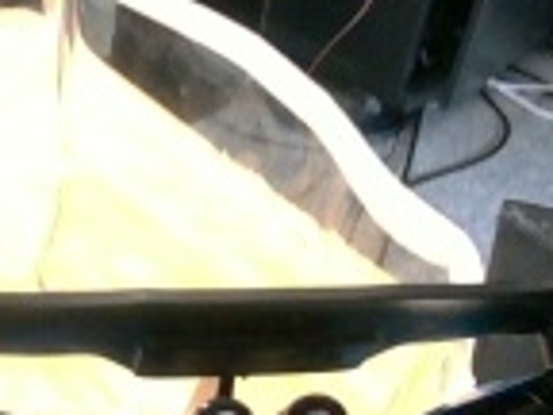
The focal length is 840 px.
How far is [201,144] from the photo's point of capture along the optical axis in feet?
1.136

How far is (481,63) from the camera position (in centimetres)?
175.6

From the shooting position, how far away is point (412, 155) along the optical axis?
1.756 metres

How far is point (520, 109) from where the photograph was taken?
6.482 feet

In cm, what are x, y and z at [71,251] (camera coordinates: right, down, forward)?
(-10.9, 2.3, 43.0)

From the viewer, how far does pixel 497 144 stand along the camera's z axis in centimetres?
184.7

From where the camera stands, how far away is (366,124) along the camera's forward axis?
171.4cm

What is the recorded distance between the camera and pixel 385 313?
8.4cm

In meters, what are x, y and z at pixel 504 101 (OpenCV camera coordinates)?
(0.495, -0.235, 1.986)

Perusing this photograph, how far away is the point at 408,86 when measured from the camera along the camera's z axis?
1.703 meters

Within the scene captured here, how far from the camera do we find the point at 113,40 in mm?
337

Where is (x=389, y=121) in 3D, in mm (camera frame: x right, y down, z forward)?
(217, -174, 1750)

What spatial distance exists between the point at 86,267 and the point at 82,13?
149mm

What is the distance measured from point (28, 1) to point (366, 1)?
1.333 m
